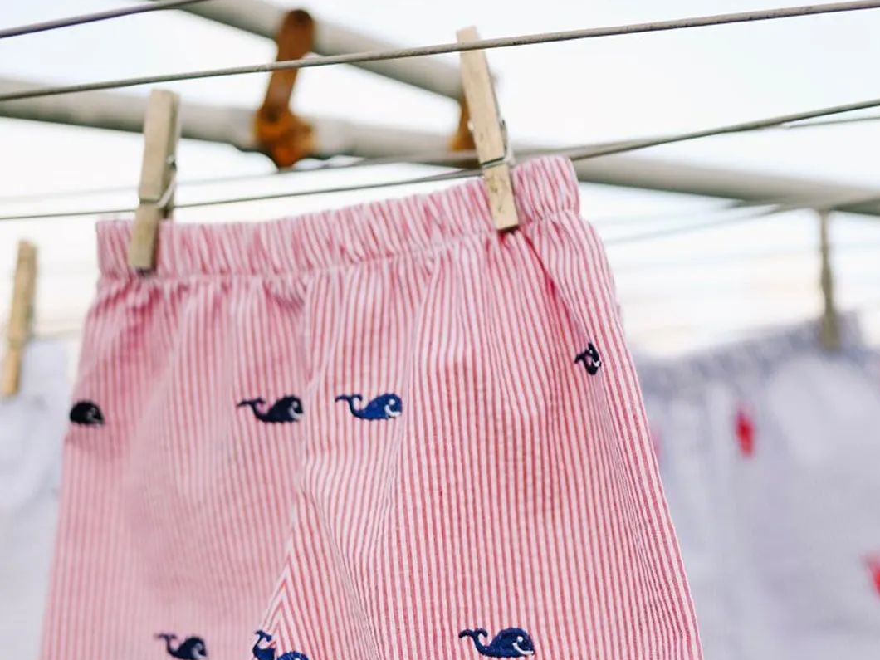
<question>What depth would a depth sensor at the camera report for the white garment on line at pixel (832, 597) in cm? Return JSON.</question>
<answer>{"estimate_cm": 100}</answer>
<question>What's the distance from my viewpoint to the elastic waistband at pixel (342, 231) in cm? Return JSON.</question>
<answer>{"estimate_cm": 79}</answer>
